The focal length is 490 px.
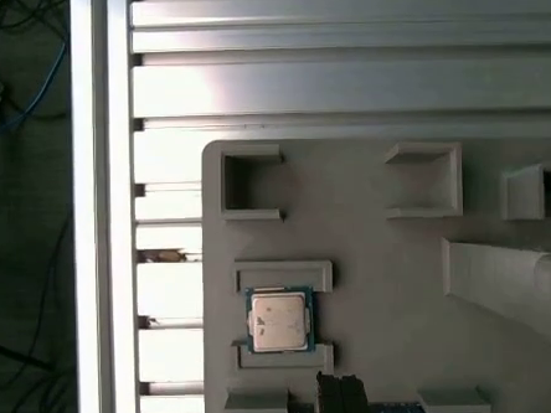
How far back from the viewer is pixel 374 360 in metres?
0.284

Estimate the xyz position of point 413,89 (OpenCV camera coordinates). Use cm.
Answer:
(8.4, -7.1, 29.4)

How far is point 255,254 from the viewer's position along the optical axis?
0.946ft

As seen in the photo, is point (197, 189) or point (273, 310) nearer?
point (273, 310)

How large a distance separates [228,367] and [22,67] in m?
1.151

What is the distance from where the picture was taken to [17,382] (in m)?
1.180

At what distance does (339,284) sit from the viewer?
285 millimetres

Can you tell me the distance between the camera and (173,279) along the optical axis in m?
0.299

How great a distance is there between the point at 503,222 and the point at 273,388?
167mm

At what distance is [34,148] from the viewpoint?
3.899 feet

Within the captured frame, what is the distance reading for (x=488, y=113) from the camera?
291 mm

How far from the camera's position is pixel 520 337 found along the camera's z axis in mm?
281

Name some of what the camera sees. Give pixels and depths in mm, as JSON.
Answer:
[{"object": "cpu", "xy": [279, 319], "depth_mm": 274}, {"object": "grey tray", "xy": [403, 266], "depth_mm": 284}]

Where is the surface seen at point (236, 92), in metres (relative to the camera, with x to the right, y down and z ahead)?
(-0.023, -0.069, 0.300)

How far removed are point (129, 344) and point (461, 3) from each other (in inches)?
11.40

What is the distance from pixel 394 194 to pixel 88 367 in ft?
0.690

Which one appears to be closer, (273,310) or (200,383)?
(273,310)

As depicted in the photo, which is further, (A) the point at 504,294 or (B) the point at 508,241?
(B) the point at 508,241
